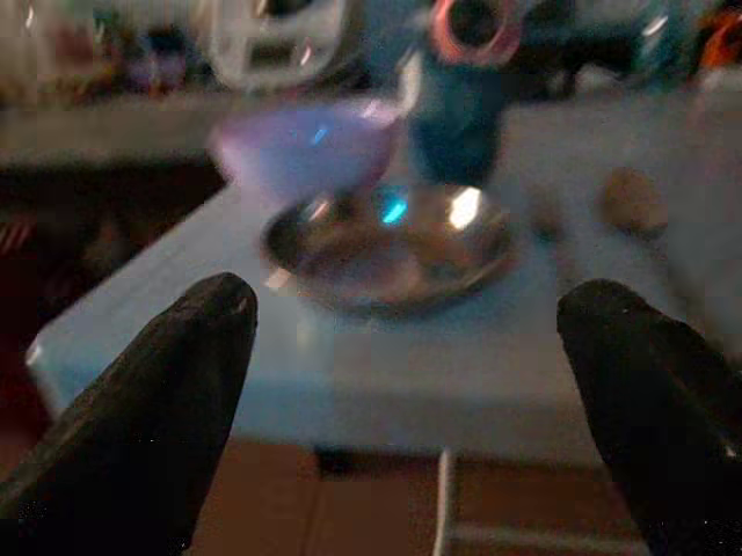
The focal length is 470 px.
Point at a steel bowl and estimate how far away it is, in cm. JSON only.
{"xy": [392, 249], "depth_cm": 26.0}
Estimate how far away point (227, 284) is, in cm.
9.3
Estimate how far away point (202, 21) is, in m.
1.035
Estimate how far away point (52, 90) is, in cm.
93.4
